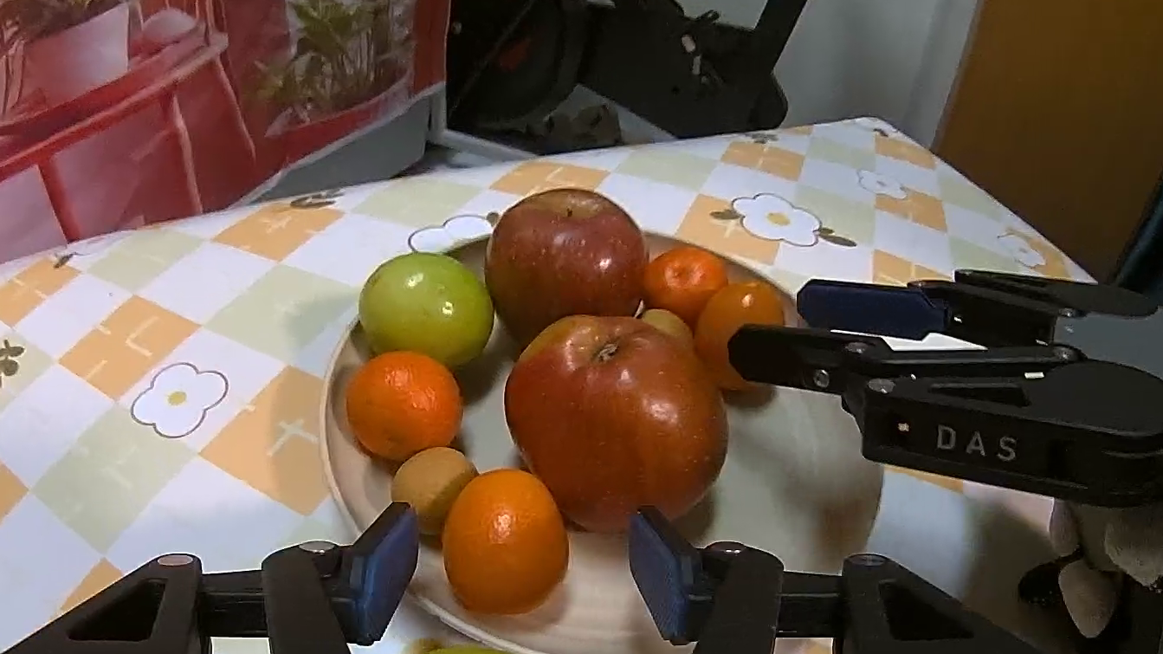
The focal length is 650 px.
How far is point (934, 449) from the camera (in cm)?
13.0
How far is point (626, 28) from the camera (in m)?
1.070
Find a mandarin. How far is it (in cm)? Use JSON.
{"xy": [505, 540], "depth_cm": 16.8}
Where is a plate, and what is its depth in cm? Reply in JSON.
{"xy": [765, 498], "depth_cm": 21.2}
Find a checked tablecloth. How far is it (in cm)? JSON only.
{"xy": [57, 386], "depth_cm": 24.0}
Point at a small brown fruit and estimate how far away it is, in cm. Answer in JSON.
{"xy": [432, 487], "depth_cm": 18.6}
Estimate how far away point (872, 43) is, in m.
1.059
